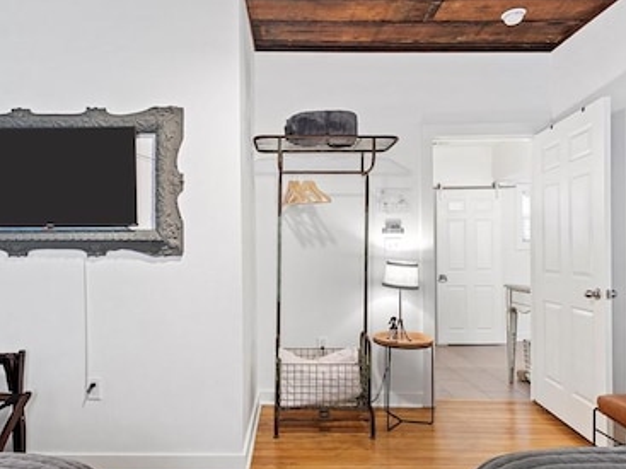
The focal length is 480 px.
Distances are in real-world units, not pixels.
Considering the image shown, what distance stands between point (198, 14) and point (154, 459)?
2343mm

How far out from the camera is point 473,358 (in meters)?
5.21

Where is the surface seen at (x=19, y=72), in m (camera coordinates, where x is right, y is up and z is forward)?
(-1.54, 0.85, 2.46)

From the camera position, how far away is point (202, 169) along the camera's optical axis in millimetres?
2490

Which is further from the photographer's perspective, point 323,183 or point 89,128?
point 323,183

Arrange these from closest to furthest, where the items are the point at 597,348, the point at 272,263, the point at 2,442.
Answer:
1. the point at 2,442
2. the point at 597,348
3. the point at 272,263

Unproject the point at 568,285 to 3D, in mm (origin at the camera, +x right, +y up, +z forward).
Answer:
(1657, -339, 3211)

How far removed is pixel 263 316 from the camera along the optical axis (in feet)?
11.6

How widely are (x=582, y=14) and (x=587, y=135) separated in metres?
0.81

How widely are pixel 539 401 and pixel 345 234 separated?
73.8 inches

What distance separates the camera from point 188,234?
8.14 feet

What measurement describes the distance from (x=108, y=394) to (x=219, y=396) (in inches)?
23.0

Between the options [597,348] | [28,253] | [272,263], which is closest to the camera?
[28,253]

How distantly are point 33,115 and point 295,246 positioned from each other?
6.22 ft

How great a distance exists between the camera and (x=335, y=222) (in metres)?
3.63

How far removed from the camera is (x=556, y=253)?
11.0 feet

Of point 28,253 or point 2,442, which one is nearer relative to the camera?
point 2,442

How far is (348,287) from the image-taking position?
3.61 meters

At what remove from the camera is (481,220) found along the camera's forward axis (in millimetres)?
6055

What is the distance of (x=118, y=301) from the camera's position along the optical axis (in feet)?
8.05

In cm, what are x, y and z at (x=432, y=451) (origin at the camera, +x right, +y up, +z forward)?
(70, -128, 281)

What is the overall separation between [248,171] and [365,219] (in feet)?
2.95

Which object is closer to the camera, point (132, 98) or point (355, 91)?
point (132, 98)
